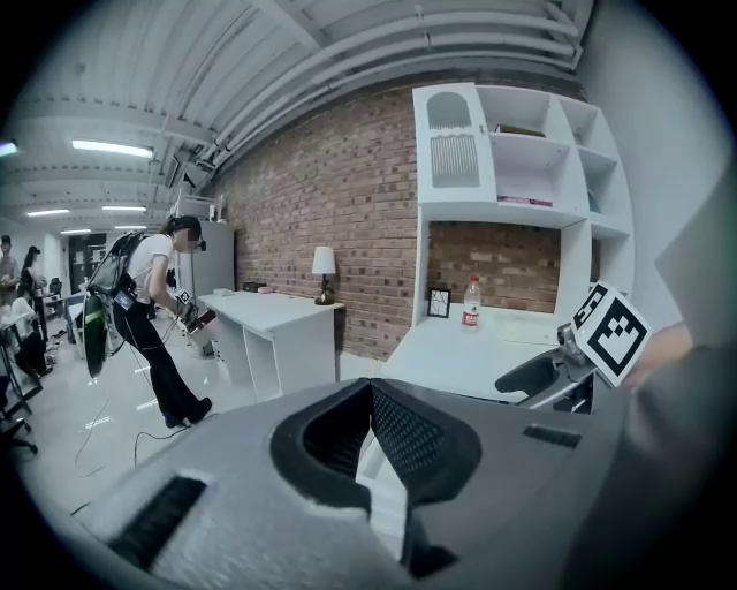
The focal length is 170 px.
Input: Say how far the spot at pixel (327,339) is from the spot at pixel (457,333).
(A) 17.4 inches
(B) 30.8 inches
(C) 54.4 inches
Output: (B)
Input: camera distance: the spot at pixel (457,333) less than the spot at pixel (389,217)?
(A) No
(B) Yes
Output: (B)
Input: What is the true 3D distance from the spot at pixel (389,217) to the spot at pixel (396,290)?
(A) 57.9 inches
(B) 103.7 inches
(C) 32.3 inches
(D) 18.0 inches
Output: (D)
